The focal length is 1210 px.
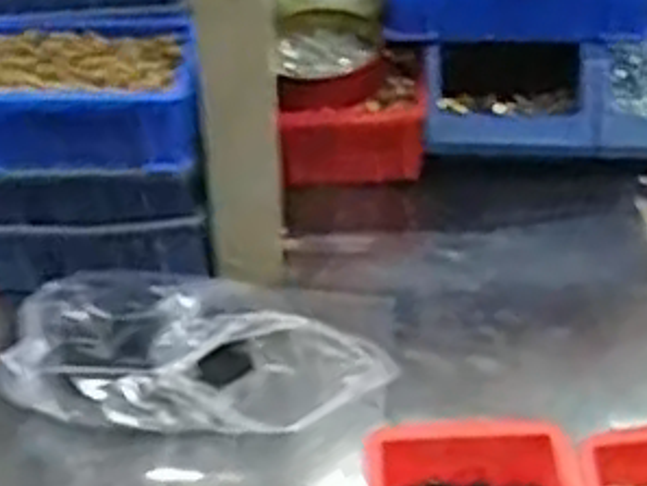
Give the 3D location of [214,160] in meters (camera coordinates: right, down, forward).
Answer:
(-0.065, -0.049, 0.732)

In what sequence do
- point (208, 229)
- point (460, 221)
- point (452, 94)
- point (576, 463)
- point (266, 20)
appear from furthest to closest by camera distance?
1. point (452, 94)
2. point (460, 221)
3. point (208, 229)
4. point (266, 20)
5. point (576, 463)

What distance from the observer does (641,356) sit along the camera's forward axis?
2.283 feet

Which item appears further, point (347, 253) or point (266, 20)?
point (347, 253)

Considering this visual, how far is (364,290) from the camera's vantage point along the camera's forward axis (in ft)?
2.57

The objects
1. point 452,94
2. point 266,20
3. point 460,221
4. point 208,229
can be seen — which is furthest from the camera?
point 452,94

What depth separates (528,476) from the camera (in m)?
0.58

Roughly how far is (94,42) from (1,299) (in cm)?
17.1

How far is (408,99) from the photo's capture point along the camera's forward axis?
873 mm

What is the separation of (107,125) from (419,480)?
0.28 m

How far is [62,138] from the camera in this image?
2.341 feet

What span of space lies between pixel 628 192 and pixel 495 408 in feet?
0.78

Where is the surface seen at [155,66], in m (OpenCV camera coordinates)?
(-0.099, -0.105, 0.732)

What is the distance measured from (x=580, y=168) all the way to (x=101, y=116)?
14.08 inches

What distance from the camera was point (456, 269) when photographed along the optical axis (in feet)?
2.59

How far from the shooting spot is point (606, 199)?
84.1cm

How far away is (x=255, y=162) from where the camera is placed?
0.74m

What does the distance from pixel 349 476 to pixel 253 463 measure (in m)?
0.06

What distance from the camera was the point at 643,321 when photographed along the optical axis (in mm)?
722

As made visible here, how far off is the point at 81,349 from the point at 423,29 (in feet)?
1.14

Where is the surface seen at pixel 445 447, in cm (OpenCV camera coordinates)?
(5.9, 9.9, 58.3)

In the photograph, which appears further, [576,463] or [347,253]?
[347,253]
